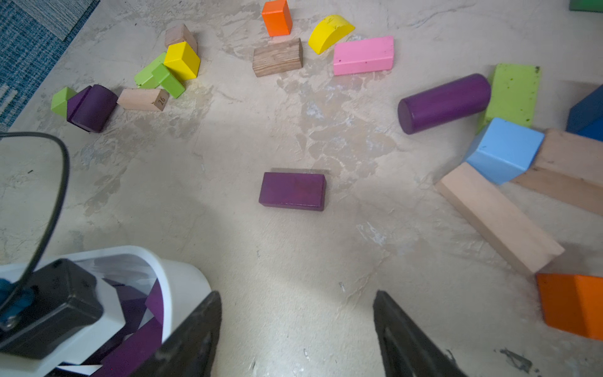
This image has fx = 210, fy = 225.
Comparing the lime cube near 62,99 with the purple cylinder near 443,102, the object at greater depth is the lime cube.
From the lens, the purple oblong brick near 293,191 is about 7.6 inches away.
In camera coordinates, the lime slab near 513,95 has a depth of 6.7 inches.
The distance from the spot at 342,325 to the lime slab near 513,95 is 8.6 inches.
The depth at the spot at 165,157 is 10.5 inches.
Relative to the camera, the spot at 322,110 sits at a depth of 9.0 inches.
Relative to the camera, the spot at 225,282 sits at a depth of 7.7 inches.
